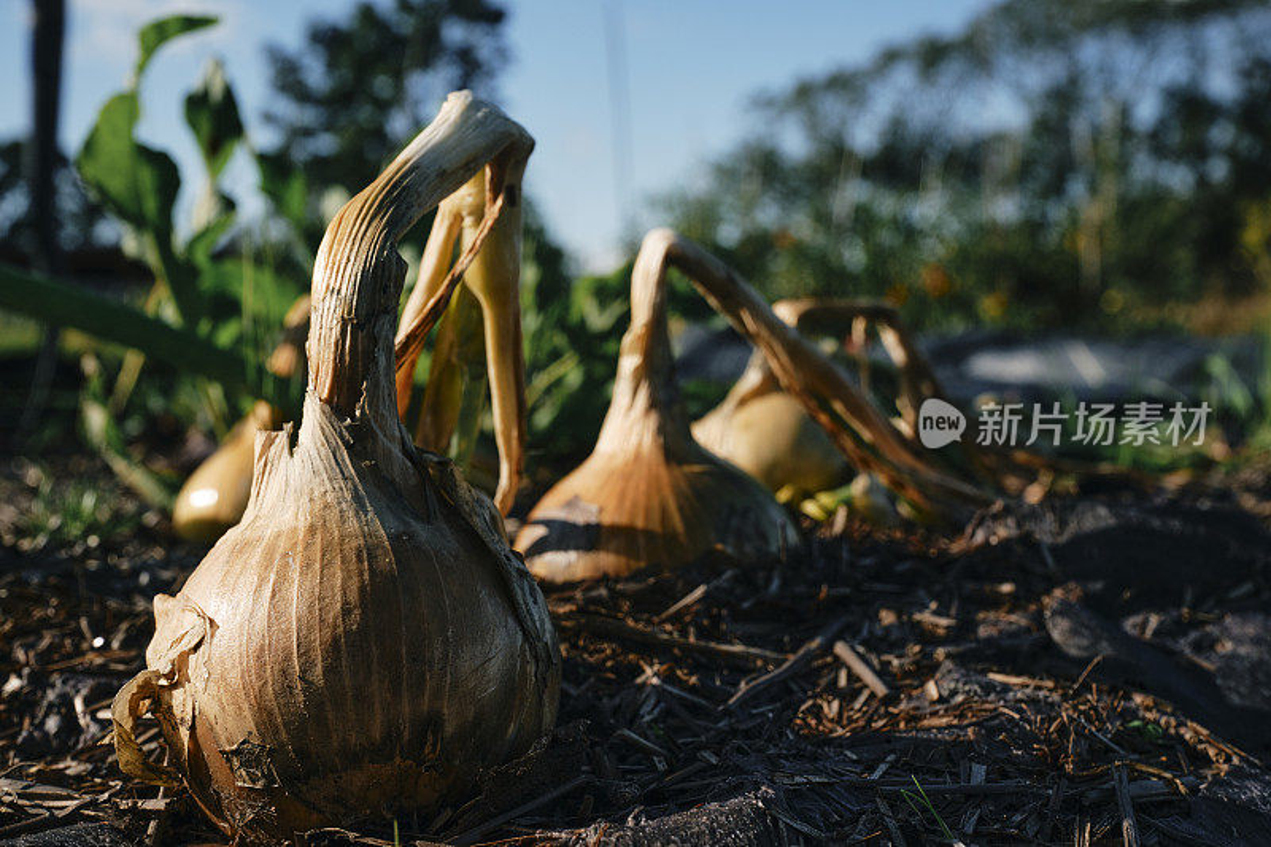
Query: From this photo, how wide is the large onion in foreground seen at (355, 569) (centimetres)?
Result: about 8.0 centimetres
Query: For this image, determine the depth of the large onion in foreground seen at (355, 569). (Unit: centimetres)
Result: about 28.5 centimetres
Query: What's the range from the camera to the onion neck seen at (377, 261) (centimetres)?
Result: about 29.5 centimetres
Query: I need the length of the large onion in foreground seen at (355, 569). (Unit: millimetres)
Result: about 178 millimetres
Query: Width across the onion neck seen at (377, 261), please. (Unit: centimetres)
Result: about 2.1 centimetres
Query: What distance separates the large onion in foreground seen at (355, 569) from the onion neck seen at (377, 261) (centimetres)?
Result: about 7.4 centimetres
